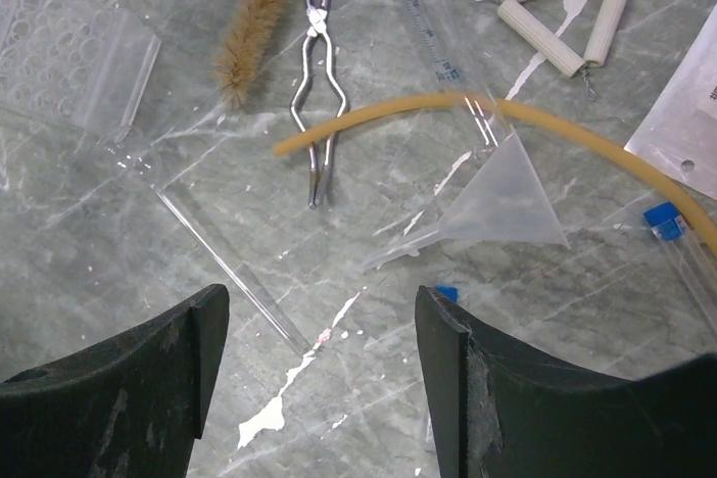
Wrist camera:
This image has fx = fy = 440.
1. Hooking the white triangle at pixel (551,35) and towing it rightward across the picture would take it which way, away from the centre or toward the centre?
Away from the centre
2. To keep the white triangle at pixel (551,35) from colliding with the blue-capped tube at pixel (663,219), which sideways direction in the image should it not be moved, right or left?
Right
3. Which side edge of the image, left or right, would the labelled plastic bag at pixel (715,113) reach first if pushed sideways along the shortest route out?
Right
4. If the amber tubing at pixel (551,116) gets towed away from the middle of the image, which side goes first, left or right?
Right
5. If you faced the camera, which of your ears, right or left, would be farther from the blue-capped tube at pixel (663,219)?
Right
